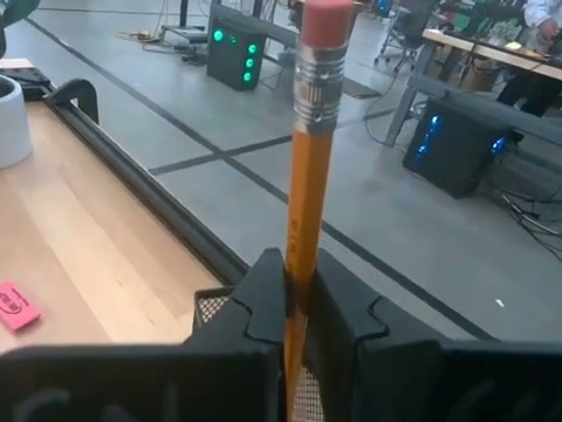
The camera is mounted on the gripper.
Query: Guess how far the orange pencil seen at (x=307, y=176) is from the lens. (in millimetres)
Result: Depth: 77 mm.
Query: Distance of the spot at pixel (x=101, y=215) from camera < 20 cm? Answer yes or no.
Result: no
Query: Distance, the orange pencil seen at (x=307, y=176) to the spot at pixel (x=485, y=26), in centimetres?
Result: Somewhere around 310.2 cm.
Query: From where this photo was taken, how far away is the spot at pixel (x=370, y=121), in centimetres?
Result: Around 337.2 cm.
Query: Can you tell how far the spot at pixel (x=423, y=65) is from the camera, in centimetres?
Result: 275.6 cm or so.
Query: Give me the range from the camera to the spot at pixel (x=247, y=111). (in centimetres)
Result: Estimated at 298.5 cm.
